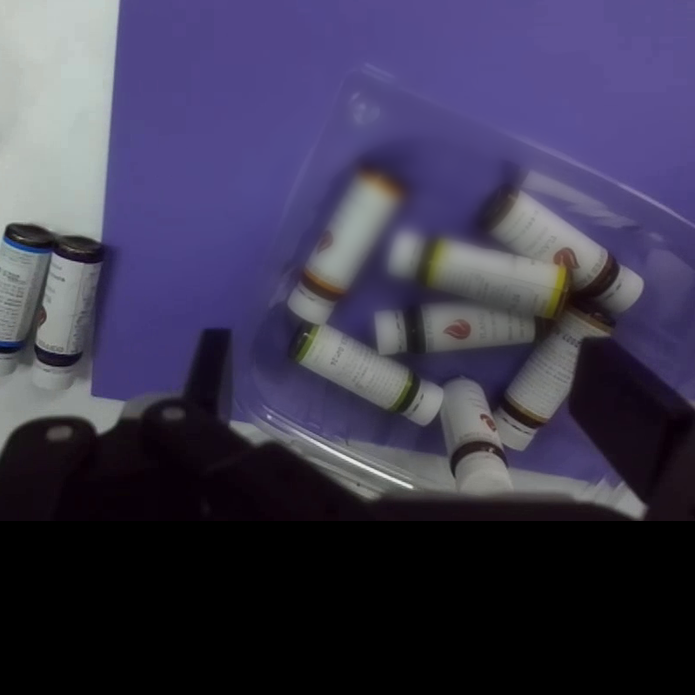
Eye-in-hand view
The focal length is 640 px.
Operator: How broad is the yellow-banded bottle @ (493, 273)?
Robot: 2.3 cm
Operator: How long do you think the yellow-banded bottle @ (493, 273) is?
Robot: 7.8 cm
